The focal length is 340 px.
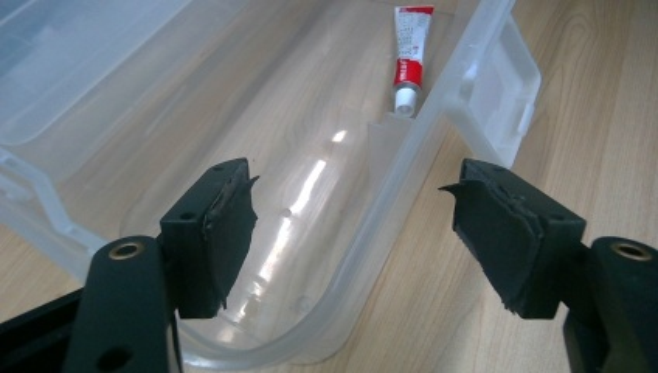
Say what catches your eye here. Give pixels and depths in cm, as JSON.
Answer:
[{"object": "bare wooden table", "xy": [588, 70], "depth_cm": 24.9}]

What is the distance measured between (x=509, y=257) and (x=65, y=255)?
0.265 meters

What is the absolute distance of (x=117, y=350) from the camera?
0.050 metres

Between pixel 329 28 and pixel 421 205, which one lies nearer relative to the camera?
pixel 421 205

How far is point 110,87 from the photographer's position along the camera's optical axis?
12.01 inches

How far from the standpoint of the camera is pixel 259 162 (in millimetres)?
243

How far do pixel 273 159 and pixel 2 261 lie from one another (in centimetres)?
19.7

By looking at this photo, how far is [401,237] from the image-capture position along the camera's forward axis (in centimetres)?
20.2

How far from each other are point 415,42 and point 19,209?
324 millimetres

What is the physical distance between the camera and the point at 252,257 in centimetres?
20.7

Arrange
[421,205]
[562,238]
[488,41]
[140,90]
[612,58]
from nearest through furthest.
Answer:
1. [562,238]
2. [488,41]
3. [421,205]
4. [612,58]
5. [140,90]

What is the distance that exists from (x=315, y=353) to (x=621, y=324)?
0.149m

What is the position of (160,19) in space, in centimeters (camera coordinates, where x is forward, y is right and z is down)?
(35.3, -17.8, -17.6)

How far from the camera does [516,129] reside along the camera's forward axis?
0.166 m

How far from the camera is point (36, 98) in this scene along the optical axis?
310mm

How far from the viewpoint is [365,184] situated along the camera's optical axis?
0.223 metres

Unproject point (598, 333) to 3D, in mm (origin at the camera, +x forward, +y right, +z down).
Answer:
(62, 50, 27)

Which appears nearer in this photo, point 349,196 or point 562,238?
point 562,238
